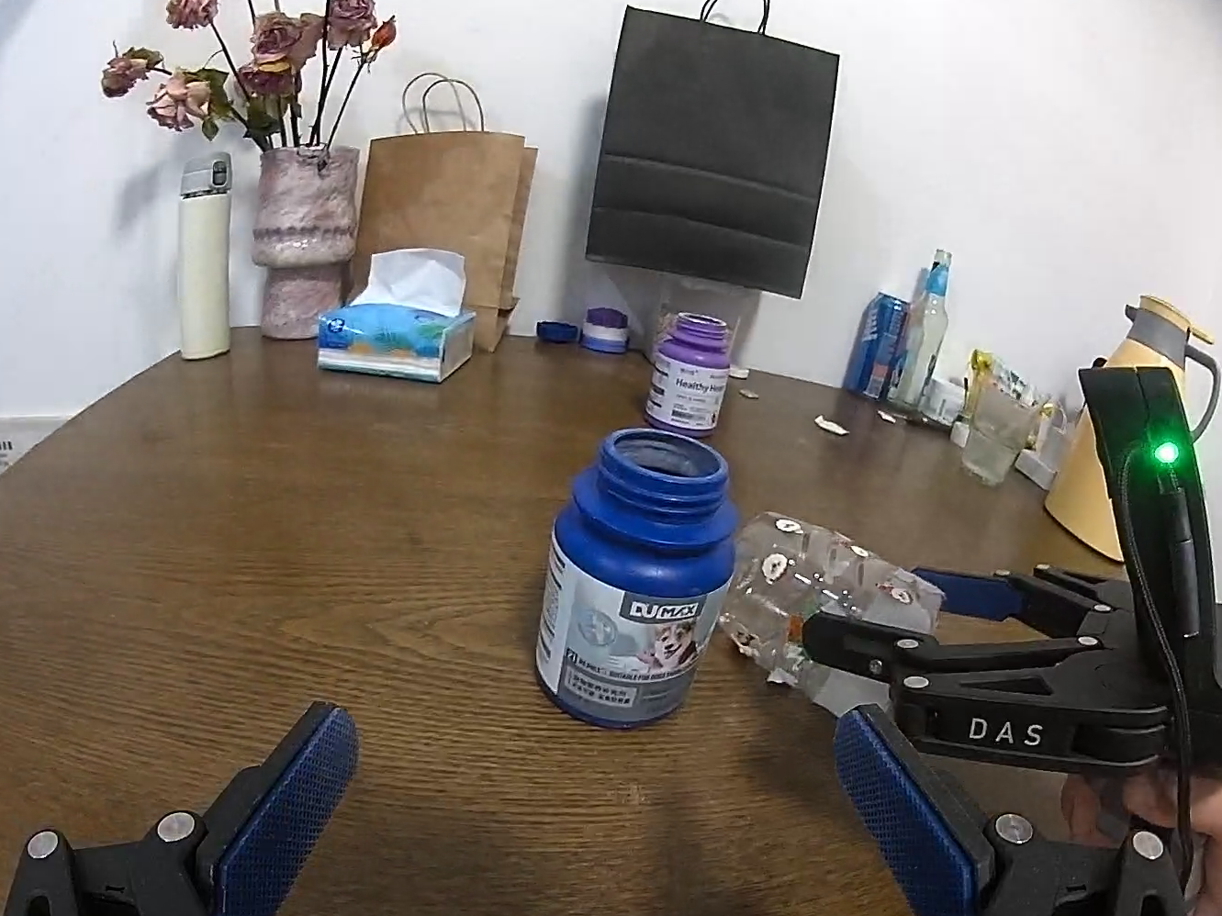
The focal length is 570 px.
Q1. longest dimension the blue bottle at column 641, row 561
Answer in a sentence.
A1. Tip to tip, the blue bottle at column 641, row 561 measures about 106 millimeters.

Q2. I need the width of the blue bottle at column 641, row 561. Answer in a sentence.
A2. A grasp on the blue bottle at column 641, row 561 requires a jaw opening of about 57 millimeters.

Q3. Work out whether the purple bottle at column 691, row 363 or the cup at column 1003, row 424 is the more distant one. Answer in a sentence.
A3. As for the purple bottle at column 691, row 363 and the cup at column 1003, row 424, the farther away is the cup.

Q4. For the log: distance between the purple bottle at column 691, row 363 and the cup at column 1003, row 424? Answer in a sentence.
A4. As the crow flies, the purple bottle at column 691, row 363 to the cup at column 1003, row 424 is 404 millimeters.

